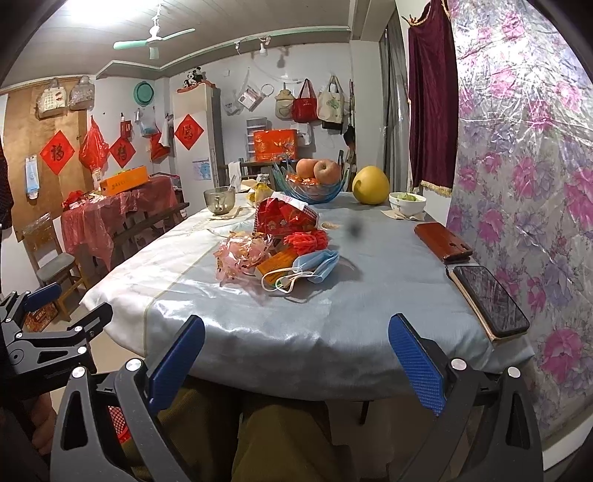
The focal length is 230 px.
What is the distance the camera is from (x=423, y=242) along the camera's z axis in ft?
1.437

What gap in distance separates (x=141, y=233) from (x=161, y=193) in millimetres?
641

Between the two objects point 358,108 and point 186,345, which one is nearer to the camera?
point 186,345

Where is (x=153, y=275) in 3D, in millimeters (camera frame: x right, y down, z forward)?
(-264, 42, 355)

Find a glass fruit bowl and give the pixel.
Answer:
(310,187)

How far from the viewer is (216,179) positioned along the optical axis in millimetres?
2510

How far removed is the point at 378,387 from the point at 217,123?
115.57 inches

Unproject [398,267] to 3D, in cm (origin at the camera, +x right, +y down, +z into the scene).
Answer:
(16.8, 2.5, 35.6)

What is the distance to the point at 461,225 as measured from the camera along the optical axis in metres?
0.614

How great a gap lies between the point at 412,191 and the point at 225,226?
103.8 centimetres

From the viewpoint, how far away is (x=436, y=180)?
0.878 metres

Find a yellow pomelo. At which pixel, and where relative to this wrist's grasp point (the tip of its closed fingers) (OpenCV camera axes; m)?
(371,185), offset (0.225, -0.244, 0.537)

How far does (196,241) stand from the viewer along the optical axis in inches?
19.16

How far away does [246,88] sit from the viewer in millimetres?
2167

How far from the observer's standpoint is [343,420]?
2.033 feet

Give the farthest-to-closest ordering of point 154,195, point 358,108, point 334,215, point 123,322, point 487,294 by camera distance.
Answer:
point 358,108 > point 154,195 > point 334,215 > point 123,322 > point 487,294

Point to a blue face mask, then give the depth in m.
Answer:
(317, 265), 0.335 m

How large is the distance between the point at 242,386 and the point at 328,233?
35.5cm

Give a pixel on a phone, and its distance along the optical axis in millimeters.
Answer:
[489,300], 222 millimeters

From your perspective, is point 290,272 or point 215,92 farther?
point 215,92

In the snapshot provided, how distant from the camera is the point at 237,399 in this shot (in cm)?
28.1

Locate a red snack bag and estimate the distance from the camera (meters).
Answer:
(284, 219), 0.349 meters
